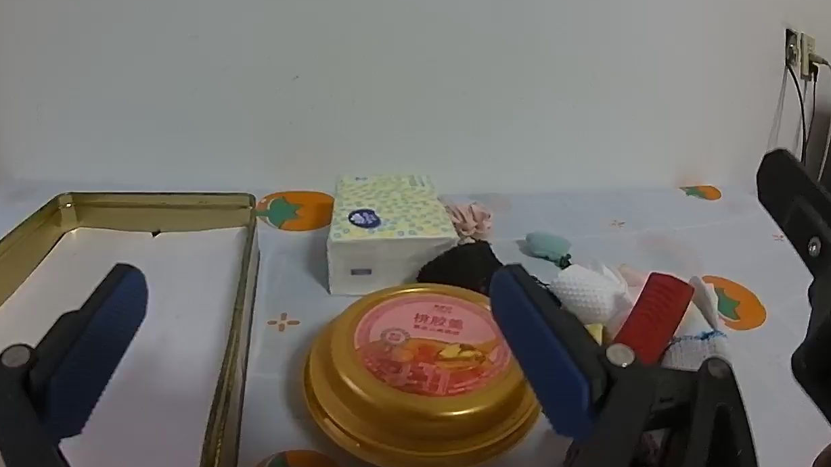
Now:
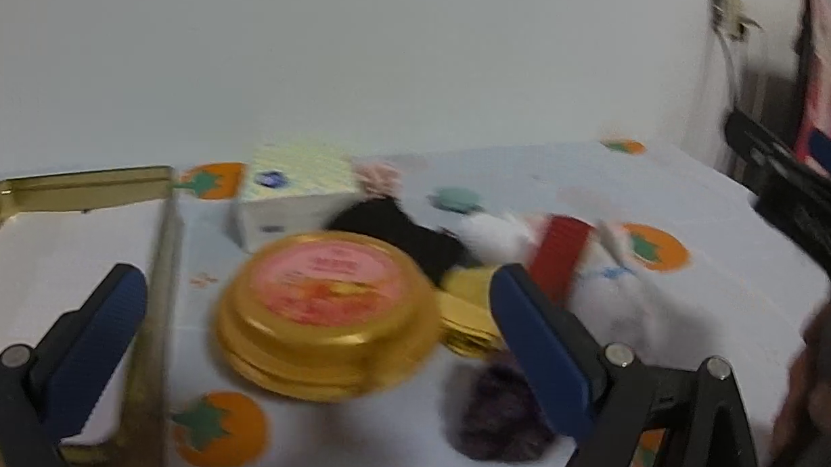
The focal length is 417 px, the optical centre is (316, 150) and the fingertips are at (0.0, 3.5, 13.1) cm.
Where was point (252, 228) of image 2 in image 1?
[339, 269]
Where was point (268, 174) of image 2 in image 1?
[358, 212]
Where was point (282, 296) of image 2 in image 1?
[385, 357]
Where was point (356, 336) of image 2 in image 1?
[461, 407]
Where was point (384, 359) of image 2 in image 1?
[486, 429]
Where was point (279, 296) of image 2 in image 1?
[381, 357]
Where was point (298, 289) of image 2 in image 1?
[401, 350]
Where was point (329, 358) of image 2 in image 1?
[432, 429]
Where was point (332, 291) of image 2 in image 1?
[438, 355]
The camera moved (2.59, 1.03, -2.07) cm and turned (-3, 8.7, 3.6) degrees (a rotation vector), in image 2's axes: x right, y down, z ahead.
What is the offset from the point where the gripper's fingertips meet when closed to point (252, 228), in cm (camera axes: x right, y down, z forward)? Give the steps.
Match in image 1: (339, 269)
Lens distortion: too large to triangulate
Estimated depth ≈ 31.0 cm
Right of the camera ≈ -4.9 cm
Down from the camera ≈ 5.9 cm
Offset = (right, down, depth) - fingertips = (-4.9, 5.9, 31.0) - (0.0, 3.5, 13.1) = (-4.9, 2.4, 17.9) cm
Between the fingers? no
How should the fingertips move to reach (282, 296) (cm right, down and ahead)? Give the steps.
Match in image 1: (385, 357)
Lens distortion: too large to triangulate
Estimated depth ≈ 19.1 cm
Right of the camera ≈ -1.6 cm
Down from the camera ≈ 7.0 cm
Offset = (right, down, depth) - fingertips = (-1.6, 7.0, 19.1) - (0.0, 3.5, 13.1) = (-1.6, 3.5, 6.0) cm
Between the fingers? no
